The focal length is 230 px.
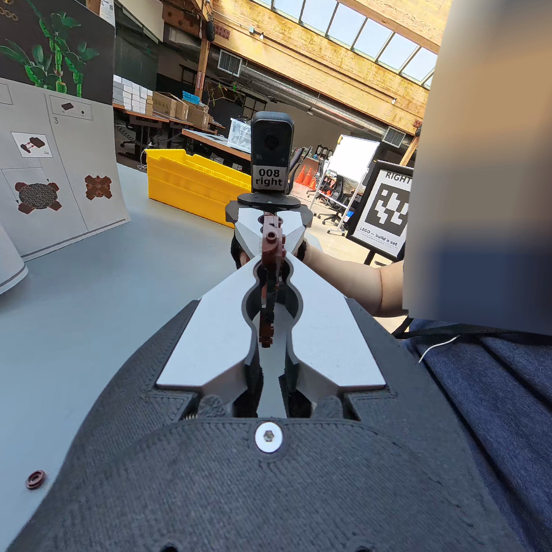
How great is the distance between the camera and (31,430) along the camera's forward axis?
15.0 cm

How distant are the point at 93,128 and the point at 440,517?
0.48 metres

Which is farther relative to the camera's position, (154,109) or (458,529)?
(154,109)

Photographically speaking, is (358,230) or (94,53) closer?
(94,53)

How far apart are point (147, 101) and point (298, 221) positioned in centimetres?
373.1

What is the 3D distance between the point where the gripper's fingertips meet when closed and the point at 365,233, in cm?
87.5

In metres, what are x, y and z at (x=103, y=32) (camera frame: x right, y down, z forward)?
(-0.222, -0.313, 0.298)

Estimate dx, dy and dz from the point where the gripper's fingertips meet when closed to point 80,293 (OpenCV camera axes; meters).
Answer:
(-0.213, 0.034, 0.099)

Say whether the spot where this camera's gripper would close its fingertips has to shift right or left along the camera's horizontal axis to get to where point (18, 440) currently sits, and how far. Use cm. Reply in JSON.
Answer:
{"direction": "left", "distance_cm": 16.0}

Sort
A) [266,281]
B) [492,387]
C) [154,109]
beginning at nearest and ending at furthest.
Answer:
[266,281] < [492,387] < [154,109]

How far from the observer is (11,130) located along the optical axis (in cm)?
24.2

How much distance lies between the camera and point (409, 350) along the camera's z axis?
306 millimetres

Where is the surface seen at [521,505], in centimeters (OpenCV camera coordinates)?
(17.0, 15.9, 16.1)

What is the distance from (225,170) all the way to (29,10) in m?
0.47

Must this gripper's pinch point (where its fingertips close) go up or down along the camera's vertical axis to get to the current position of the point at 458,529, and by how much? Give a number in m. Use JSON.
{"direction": "down", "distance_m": 0.057}

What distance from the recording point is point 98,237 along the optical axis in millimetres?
349

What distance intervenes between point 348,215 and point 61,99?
15.006ft

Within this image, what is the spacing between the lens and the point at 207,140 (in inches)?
60.69

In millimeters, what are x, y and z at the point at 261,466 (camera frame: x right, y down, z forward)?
(-3, 38, 46)

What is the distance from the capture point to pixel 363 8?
3157 millimetres

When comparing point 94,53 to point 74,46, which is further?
point 94,53

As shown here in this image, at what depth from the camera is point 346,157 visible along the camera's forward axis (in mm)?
3877

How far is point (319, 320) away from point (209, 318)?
4.1 cm

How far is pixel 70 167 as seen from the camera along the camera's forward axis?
30.8 cm

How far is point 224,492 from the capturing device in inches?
1.68

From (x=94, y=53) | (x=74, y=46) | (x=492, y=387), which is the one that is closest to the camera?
(x=492, y=387)

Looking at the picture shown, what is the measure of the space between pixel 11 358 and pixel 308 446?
25.1cm
